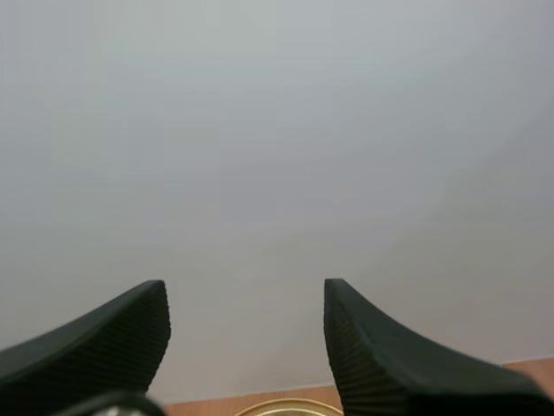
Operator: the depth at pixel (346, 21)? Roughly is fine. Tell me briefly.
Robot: That's 38 centimeters.
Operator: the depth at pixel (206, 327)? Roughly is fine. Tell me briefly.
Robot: That's 46 centimeters.
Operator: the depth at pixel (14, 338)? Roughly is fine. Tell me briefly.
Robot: That's 46 centimeters.
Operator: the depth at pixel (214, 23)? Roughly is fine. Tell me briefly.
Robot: That's 38 centimeters.
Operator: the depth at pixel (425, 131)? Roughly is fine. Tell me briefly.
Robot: That's 41 centimeters.
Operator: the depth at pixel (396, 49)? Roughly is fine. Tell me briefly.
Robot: That's 38 centimeters.
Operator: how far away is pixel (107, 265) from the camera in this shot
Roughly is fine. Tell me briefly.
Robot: I'd say 44 centimeters.
